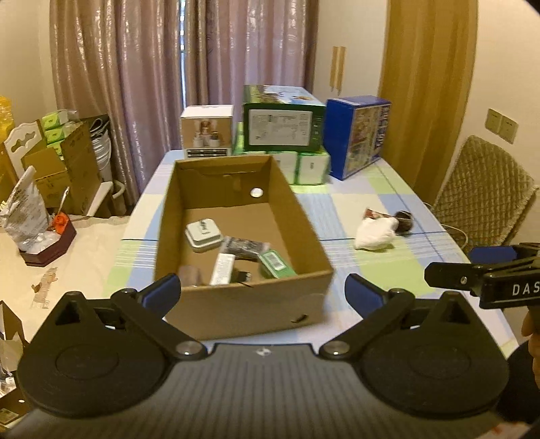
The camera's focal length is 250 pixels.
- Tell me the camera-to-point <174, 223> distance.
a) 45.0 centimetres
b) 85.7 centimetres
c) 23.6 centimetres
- a)
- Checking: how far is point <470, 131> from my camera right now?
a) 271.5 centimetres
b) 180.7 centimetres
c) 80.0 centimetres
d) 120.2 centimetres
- c)
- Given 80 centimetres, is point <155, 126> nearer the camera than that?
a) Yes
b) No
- b)
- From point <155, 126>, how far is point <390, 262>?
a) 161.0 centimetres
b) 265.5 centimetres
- a)
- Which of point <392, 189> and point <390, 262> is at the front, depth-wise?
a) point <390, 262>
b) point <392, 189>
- a)
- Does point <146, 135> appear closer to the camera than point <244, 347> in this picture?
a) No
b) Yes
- a)
